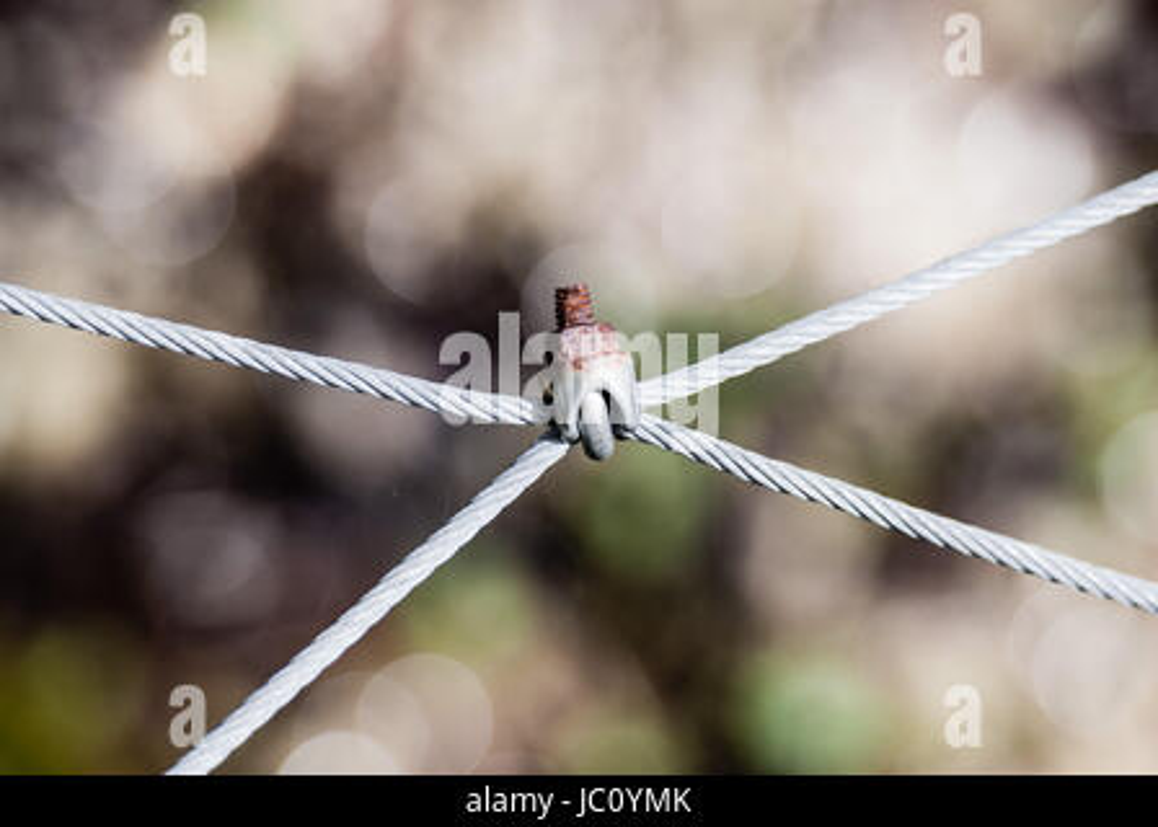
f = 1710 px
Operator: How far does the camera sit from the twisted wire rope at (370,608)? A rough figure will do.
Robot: 17 inches
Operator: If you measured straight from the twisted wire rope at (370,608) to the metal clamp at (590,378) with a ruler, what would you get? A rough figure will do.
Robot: 3 inches
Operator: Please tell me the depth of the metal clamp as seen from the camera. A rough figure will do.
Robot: 17 inches
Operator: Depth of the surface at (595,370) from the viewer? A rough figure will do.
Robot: 17 inches
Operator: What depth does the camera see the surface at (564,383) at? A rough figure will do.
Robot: 17 inches
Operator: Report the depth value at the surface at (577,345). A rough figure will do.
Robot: 17 inches
